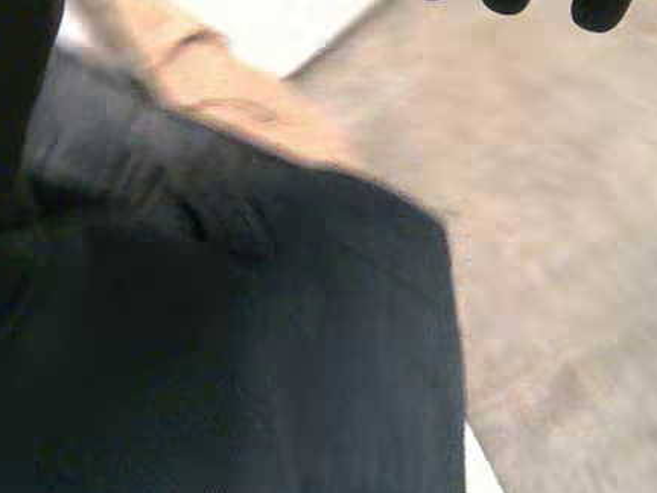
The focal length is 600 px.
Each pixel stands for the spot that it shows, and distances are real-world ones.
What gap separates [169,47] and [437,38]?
1.523ft

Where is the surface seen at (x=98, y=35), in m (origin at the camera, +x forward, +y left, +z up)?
(0.418, 0.165, 0.151)

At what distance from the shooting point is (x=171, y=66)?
0.459 m

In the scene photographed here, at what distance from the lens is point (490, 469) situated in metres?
0.614

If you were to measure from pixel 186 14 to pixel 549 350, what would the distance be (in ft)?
1.583

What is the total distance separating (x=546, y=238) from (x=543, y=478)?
0.799 ft

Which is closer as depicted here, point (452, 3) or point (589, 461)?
point (589, 461)

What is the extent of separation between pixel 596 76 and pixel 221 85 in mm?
439

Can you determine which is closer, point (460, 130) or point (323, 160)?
point (323, 160)

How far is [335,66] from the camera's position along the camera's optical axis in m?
0.907

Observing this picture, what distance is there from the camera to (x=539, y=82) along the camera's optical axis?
0.713 metres

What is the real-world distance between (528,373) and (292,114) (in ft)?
1.173

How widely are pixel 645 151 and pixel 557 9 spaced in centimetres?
22.4

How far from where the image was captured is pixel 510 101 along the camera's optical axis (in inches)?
28.59

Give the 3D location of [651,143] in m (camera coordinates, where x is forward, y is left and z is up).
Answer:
(0.623, -0.338, 0.107)

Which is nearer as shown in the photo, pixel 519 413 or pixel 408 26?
pixel 519 413

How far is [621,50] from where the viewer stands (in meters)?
0.669

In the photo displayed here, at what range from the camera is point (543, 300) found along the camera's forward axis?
0.638 meters

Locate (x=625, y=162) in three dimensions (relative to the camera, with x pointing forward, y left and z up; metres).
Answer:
(0.632, -0.315, 0.090)

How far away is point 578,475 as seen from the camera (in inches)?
22.67

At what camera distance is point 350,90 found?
874mm
